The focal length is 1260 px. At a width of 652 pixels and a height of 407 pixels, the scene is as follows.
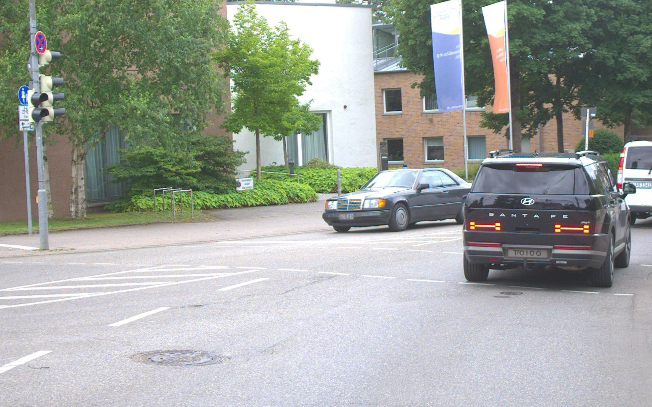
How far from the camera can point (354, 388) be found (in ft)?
30.1

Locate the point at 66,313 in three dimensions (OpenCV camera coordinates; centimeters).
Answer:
(-278, 117, 1346)

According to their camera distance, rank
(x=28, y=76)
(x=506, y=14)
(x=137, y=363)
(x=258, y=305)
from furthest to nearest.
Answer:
(x=506, y=14) → (x=28, y=76) → (x=258, y=305) → (x=137, y=363)

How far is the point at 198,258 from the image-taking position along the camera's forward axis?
20.7m

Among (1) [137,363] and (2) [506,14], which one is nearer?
(1) [137,363]

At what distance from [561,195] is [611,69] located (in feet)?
131

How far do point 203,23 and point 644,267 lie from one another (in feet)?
46.6

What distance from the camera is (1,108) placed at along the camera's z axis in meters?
27.6

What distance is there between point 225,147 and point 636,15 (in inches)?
877

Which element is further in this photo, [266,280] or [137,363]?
[266,280]

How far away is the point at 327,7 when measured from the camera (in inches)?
1965

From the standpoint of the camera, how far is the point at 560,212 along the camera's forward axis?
586 inches

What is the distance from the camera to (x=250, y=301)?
47.4ft

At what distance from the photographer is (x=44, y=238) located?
26.2m

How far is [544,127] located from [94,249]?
37.7 m

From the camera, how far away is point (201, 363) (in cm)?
1035

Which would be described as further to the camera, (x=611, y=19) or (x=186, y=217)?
(x=611, y=19)

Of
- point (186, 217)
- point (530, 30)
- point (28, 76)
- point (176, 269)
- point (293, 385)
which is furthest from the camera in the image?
point (530, 30)

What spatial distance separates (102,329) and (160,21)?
20.3 meters

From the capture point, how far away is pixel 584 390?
29.8 ft

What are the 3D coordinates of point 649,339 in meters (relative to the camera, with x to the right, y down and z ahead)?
(3.04, 1.26, 11.81)

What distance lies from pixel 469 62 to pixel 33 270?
1193 inches

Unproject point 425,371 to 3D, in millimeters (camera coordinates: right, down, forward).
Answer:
(778, 1301, 9808)
